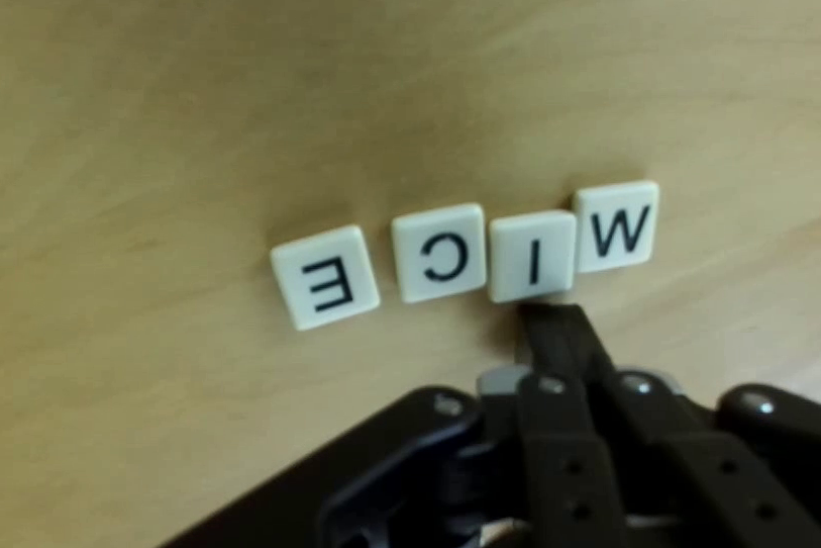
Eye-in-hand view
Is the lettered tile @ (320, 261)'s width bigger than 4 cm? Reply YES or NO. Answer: NO
